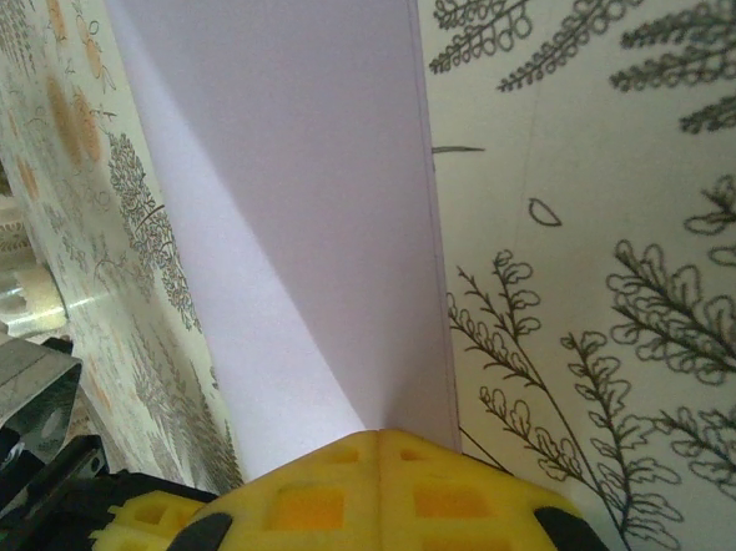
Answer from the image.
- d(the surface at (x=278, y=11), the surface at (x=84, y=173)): 18.3 cm.
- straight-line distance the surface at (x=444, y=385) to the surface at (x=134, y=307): 19.5 cm.
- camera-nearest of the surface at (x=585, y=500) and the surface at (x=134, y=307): The surface at (x=585, y=500).
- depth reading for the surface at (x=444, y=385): 7.6 cm.
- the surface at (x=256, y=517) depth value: 6.3 cm.
